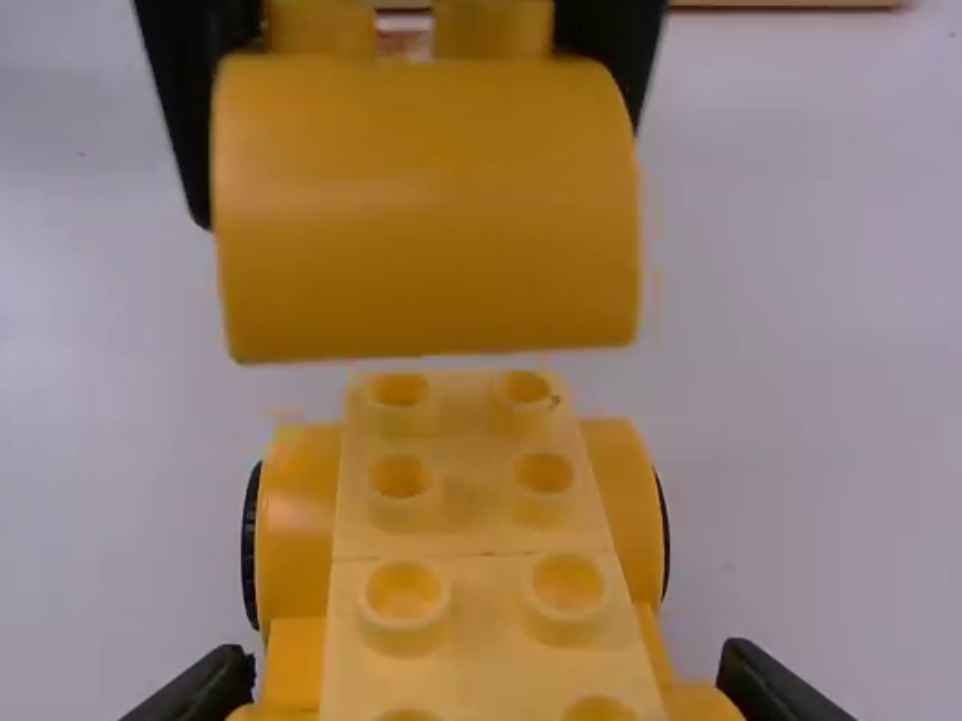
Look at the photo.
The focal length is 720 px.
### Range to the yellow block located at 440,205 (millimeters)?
That's 55 mm.

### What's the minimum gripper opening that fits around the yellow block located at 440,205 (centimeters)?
The yellow block located at 440,205: about 3.3 cm.

